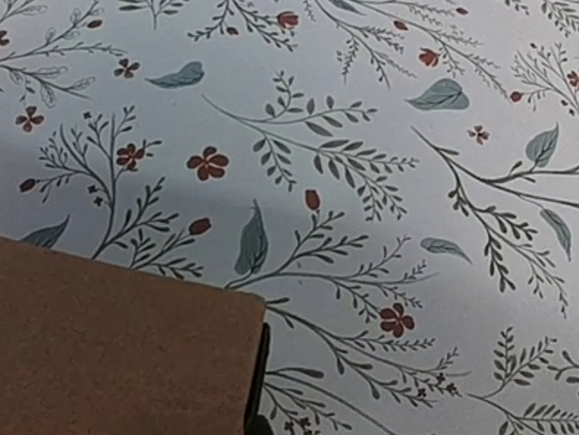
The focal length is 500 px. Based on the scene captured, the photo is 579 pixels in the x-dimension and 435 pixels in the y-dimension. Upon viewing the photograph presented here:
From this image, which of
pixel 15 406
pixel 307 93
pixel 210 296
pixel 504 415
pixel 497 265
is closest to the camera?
pixel 15 406

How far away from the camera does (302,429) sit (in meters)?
0.183

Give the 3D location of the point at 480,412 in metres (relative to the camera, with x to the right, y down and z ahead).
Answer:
(0.081, 0.082, 0.191)

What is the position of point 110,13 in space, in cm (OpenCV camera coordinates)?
(-9.6, -11.0, 24.3)

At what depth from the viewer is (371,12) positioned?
0.257m

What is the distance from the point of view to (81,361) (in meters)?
0.082

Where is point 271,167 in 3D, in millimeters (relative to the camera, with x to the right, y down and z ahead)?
(-8, -22, 220)

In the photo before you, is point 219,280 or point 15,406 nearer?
point 15,406

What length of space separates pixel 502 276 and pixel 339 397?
9.0cm

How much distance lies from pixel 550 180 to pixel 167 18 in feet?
0.709

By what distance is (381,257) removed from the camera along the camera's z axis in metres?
0.210

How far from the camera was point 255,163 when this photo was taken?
220mm

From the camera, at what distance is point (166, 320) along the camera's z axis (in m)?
0.096

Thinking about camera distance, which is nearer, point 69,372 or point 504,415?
point 69,372

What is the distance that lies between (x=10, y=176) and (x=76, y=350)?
0.159 meters

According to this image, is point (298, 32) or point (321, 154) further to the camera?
point (298, 32)

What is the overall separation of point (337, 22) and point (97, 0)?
13.4 cm

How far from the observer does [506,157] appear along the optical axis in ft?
0.766

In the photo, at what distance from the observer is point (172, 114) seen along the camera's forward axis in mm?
225

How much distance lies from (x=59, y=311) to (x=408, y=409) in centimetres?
14.8

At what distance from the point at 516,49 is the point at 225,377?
10.13 inches

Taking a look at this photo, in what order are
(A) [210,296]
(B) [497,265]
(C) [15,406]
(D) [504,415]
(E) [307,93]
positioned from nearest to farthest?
(C) [15,406] < (A) [210,296] < (D) [504,415] < (B) [497,265] < (E) [307,93]

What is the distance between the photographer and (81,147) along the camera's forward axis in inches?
8.46
